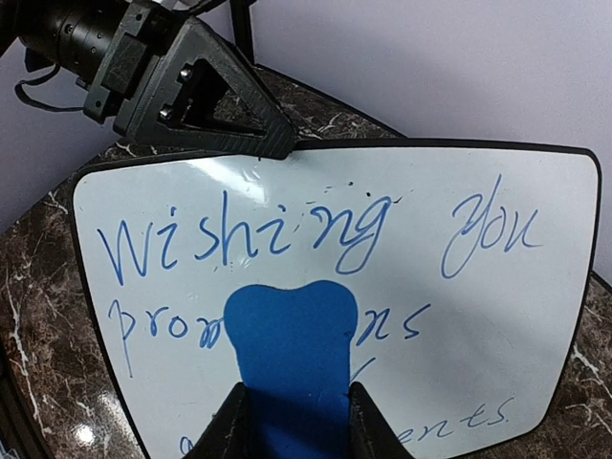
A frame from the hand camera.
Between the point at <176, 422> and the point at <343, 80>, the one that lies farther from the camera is the point at <343, 80>.
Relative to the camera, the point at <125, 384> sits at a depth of 22 cm.
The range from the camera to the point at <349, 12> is 46 cm.
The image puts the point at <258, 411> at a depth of 8 cm.
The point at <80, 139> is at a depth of 52 cm.
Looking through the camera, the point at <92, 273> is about 20 cm away.
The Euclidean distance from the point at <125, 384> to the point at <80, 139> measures 51 cm.
